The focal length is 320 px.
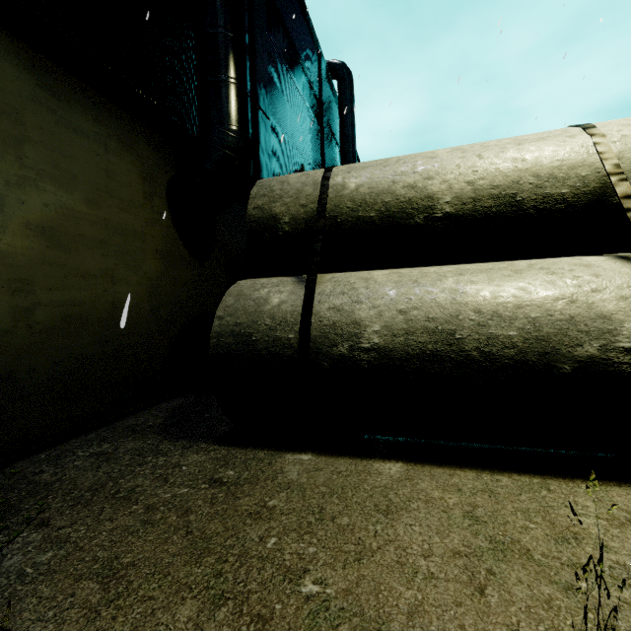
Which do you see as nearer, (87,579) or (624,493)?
(87,579)

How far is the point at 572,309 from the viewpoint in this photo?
107 inches

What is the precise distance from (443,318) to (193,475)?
9.12ft

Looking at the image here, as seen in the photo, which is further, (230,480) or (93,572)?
(230,480)

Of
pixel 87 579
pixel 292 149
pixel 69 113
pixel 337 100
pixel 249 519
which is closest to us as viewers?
pixel 87 579

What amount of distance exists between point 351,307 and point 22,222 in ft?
13.1

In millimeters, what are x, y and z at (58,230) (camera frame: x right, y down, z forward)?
(-3345, -1111, 4109)

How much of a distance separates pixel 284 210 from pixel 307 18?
637 inches

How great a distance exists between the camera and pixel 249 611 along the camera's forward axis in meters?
1.61

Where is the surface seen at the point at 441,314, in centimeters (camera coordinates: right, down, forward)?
(121, -1, 303)

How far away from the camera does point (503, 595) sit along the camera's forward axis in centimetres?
165

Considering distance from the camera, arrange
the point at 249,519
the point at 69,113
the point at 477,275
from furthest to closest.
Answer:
the point at 69,113 → the point at 477,275 → the point at 249,519

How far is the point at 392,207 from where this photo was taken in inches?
157

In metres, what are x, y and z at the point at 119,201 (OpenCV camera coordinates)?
(-3.10, -1.80, 5.00)

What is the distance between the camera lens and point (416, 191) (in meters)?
3.92

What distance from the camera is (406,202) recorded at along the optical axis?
3938mm

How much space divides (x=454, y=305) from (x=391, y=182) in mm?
1929

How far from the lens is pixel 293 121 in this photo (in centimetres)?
1289

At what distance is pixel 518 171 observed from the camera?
3609 millimetres

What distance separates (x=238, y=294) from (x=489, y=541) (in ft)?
10.8

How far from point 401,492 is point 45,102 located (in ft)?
19.8

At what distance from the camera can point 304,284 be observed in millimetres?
3795

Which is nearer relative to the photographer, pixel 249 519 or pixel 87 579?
pixel 87 579
